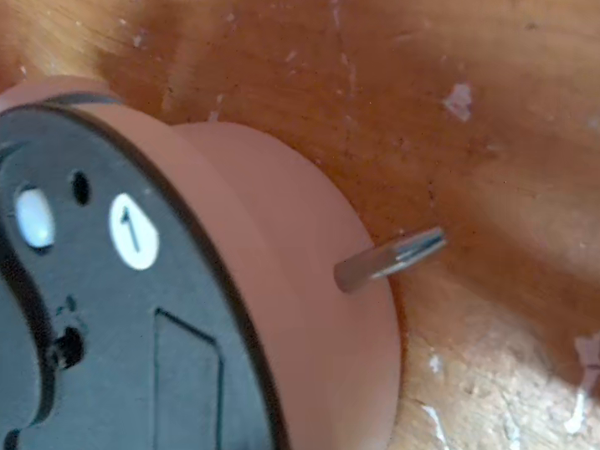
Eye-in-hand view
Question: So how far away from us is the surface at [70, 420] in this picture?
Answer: 12.9 centimeters

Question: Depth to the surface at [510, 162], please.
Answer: 10.8 centimeters

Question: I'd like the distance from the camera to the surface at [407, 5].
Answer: 11.4 centimeters

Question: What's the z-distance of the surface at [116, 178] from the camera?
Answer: 10.1 centimeters

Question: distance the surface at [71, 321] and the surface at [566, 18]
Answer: 11.2 centimeters

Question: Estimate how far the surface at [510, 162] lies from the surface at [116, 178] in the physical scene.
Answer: 7.4 centimeters

